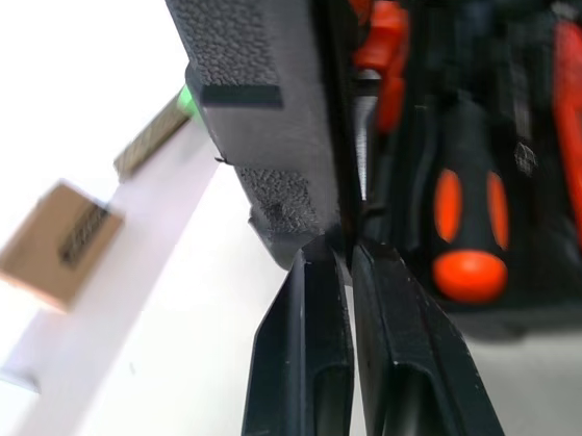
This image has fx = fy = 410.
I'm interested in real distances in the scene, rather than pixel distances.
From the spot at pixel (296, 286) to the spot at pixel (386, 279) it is 1.6 cm.
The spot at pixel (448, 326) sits 6.7 cm from the camera.
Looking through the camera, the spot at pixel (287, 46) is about 6.7 cm away.
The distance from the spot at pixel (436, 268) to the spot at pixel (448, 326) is 4.7 cm.
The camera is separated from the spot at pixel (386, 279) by 7.4 cm.
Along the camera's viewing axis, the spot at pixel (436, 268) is 11.2 cm out.
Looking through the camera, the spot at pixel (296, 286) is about 7.5 cm away.
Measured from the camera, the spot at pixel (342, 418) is 6.2 cm away.
